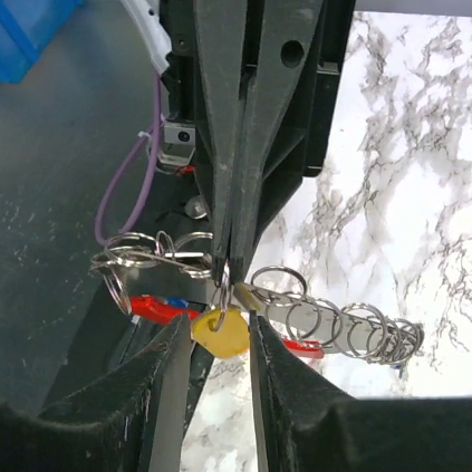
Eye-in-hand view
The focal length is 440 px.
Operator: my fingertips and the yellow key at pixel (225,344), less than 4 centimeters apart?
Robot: yes
